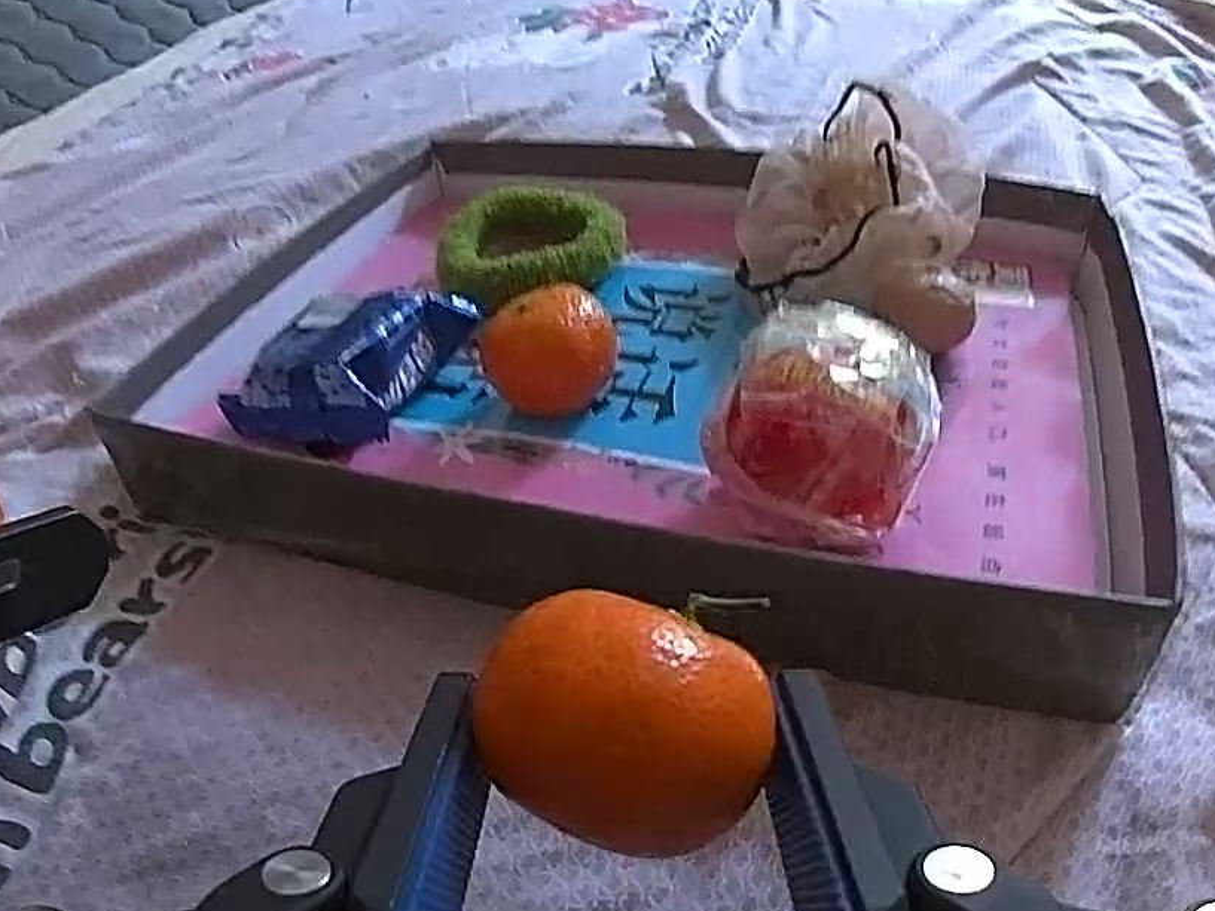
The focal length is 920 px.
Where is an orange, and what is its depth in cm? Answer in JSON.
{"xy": [619, 721], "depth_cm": 9.9}
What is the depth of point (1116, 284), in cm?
28.1
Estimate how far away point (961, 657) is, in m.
0.18
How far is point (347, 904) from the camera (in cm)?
7.6
